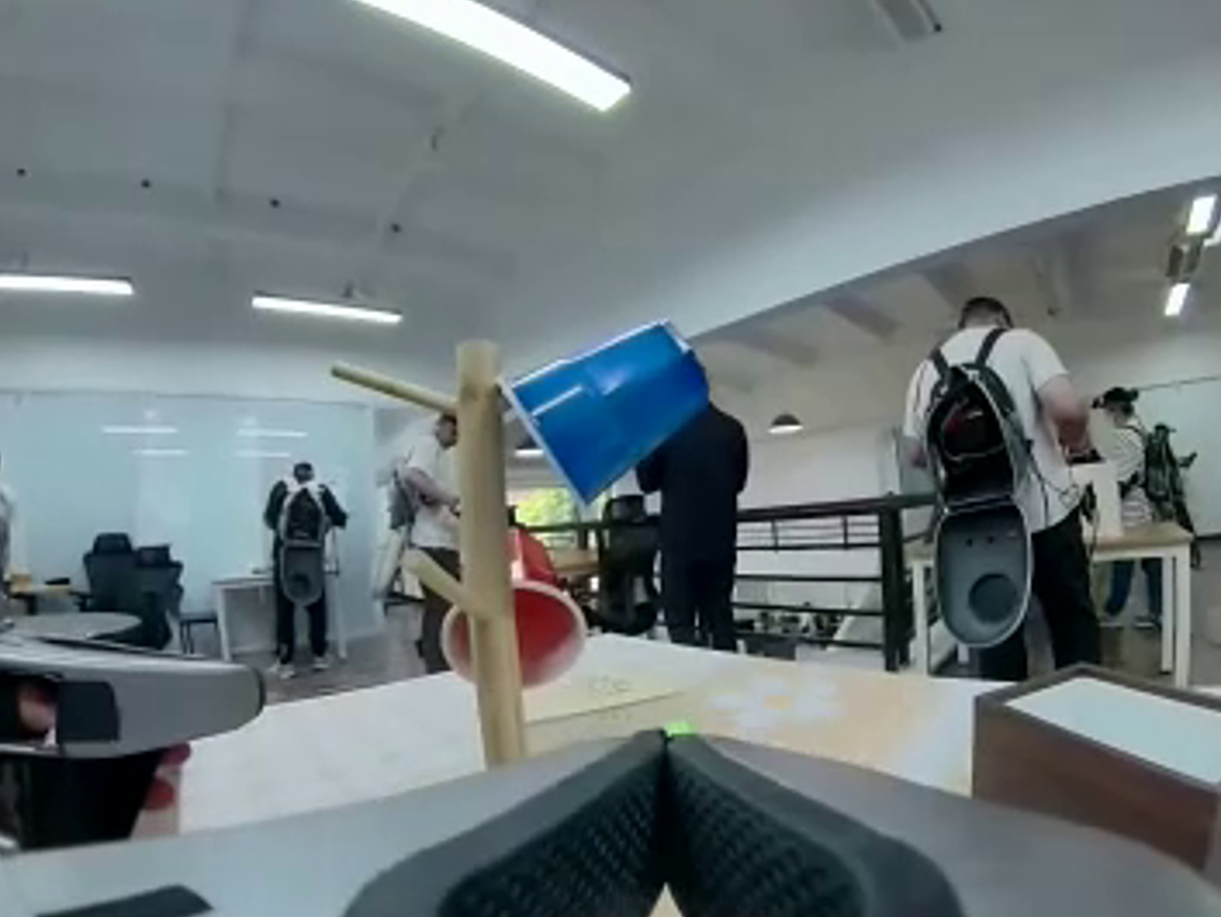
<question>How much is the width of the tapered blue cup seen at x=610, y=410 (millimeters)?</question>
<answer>~53mm</answer>
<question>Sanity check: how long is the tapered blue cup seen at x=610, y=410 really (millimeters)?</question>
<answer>~80mm</answer>
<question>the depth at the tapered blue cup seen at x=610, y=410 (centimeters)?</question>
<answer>~21.6cm</answer>
